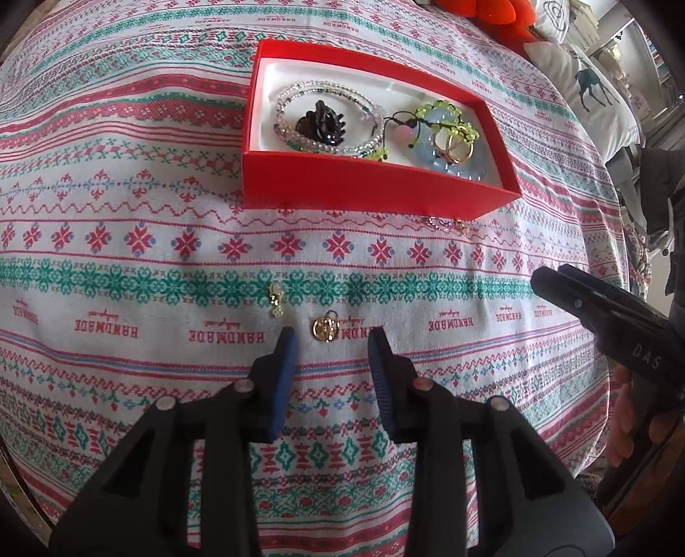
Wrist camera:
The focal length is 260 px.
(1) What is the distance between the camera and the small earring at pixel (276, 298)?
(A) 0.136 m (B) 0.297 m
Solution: A
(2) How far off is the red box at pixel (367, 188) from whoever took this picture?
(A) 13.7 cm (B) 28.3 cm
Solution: A
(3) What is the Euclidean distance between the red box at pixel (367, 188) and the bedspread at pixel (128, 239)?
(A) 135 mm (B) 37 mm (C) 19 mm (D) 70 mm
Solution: A
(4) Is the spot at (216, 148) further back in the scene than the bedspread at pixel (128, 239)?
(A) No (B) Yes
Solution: B
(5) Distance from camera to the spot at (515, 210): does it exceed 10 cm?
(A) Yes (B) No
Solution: A
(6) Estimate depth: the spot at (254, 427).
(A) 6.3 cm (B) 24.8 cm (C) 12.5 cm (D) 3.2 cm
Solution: A
